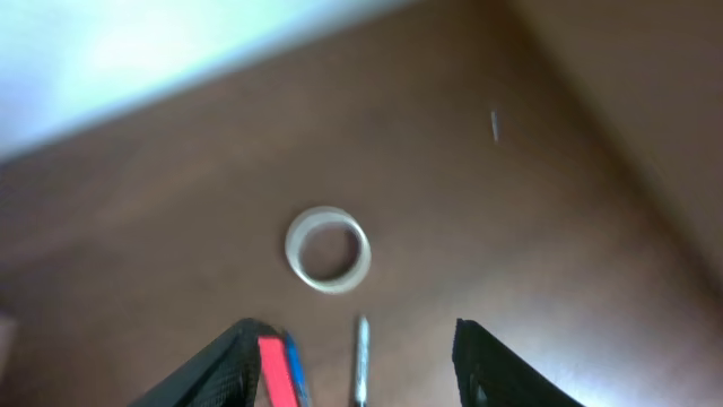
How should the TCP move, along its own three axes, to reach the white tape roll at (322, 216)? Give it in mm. Move the gripper 47 millimetres left, 136 millimetres down and 340 millimetres forward.
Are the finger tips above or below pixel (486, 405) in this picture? The finger tips appear above pixel (486, 405) in the picture.
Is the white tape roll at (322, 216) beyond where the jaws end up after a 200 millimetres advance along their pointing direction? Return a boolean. true
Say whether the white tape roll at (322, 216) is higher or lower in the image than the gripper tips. In the image, the white tape roll at (322, 216) appears higher than the gripper tips.
